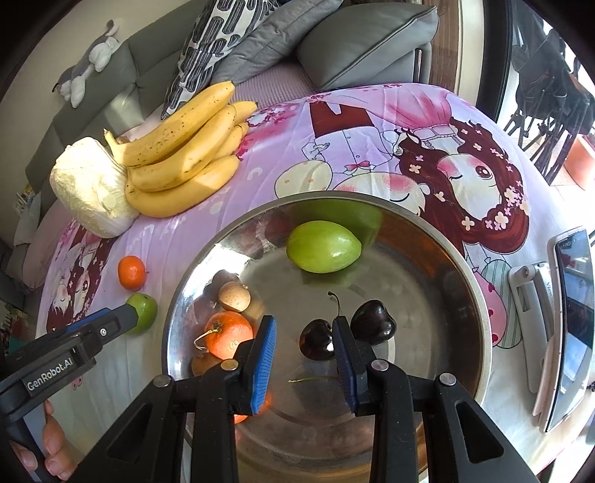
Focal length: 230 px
The green fruit at (x=321, y=247) is roughly 0.038 m across.
The longest visible dimension of the green fruit at (x=321, y=247) is 0.055 m.
The dark cherry at (x=372, y=324) is at a depth of 0.133 m.
The steel bowl at (x=308, y=435) appears at a camera distance of 0.128 m.
The depth of the green fruit at (x=321, y=247) is 0.157 m.
